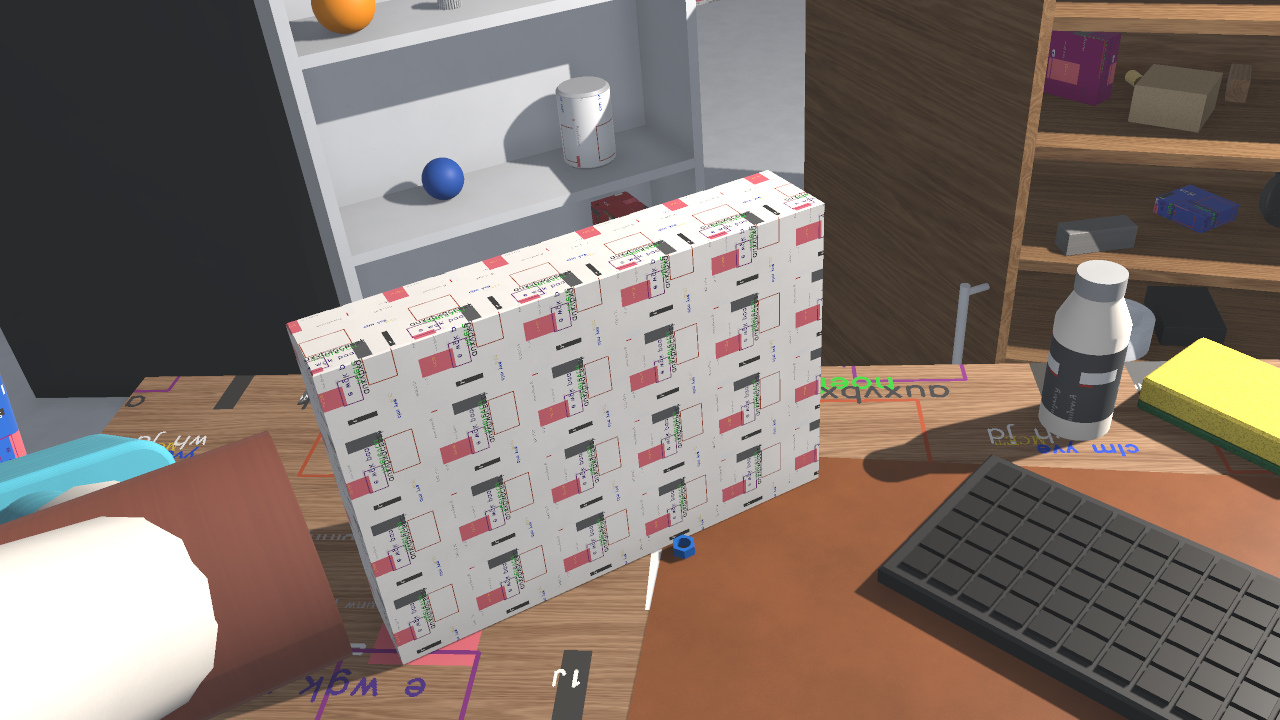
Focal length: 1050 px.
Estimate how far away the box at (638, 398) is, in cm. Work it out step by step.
Real size ≈ 28.7 cm
Edges: (341, 495), (821, 340)
Apparent size = √((821 - 341)² + (495 - 340)²) = 504 px
Depth = focal length · real size / apparent size = 1050 · 28.7 / 504 = 59.8 cm
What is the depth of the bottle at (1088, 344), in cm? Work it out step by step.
Real size ≈ 12.2 cm
Edges: (1070, 439), (1105, 261)
Apparent size = √((1105 - 1070)² + (439 - 261)²) = 181 px
Depth = focal length · real size / apparent size = 1050 · 12.2 / 181 = 70.8 cm
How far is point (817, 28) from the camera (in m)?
1.370
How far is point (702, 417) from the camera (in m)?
0.611
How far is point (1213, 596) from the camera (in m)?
0.563
